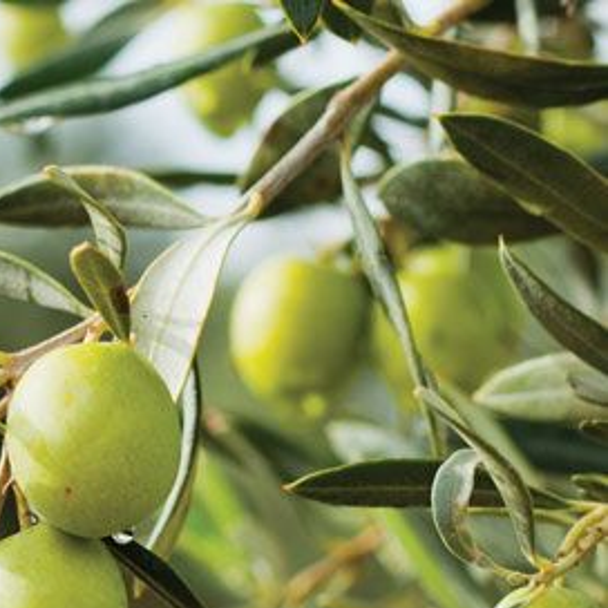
Need depth of the olive cluster @ [77, 504] from the camera. -> 33.3 cm
which one closer to camera, the spot at [39, 217] or the spot at [43, 573]? -> the spot at [43, 573]
Along the viewing direction, how far away is the green olive @ [92, 439]? -> 32.9 cm
